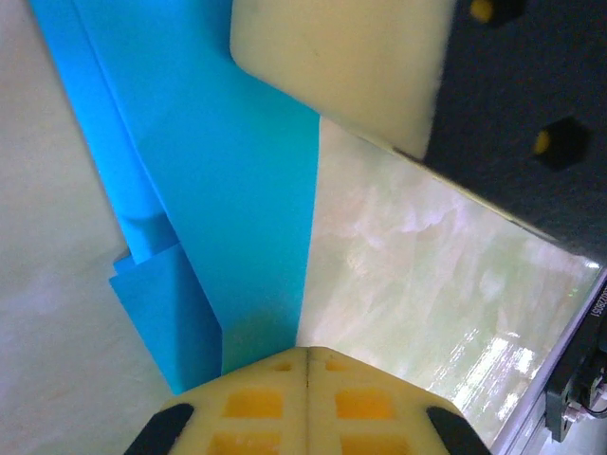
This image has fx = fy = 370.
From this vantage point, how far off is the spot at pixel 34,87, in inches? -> 2.0 inches
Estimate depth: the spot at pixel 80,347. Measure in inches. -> 2.4 inches
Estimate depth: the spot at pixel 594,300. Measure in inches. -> 12.0 inches
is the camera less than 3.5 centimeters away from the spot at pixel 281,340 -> nope
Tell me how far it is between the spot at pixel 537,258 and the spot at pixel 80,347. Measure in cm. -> 20.9 centimeters
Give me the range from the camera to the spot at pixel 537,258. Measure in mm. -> 196 millimeters
